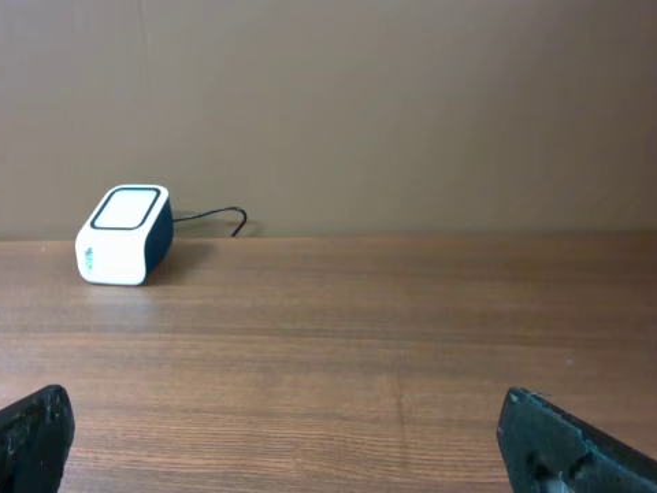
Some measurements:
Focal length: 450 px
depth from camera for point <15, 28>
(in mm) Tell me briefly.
About 528 mm from the camera.
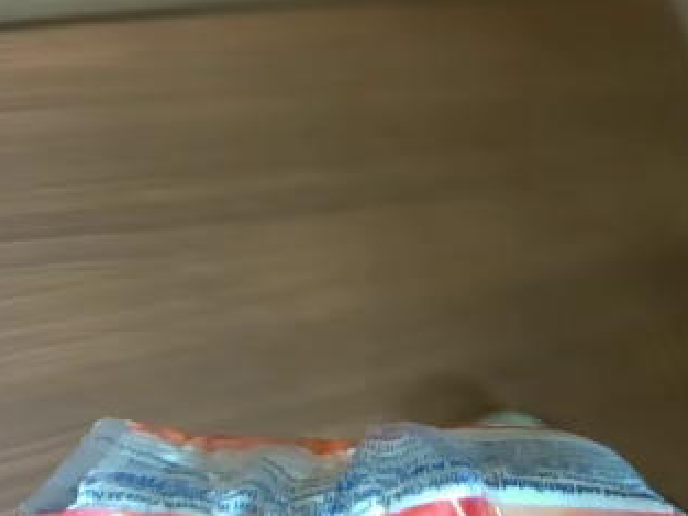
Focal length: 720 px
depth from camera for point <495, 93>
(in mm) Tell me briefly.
About 482 mm from the camera.
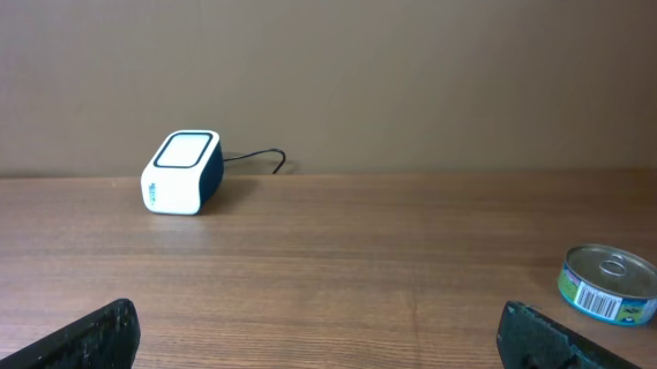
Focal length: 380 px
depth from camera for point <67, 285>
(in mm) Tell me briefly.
About 399 mm from the camera.
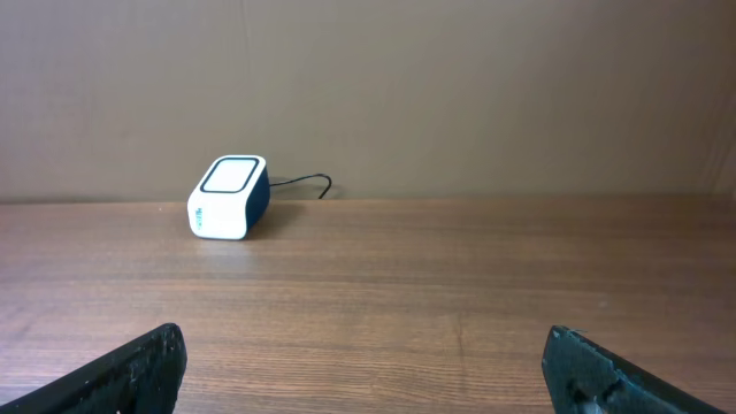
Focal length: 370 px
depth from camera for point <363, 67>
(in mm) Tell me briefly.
About 571 mm from the camera.
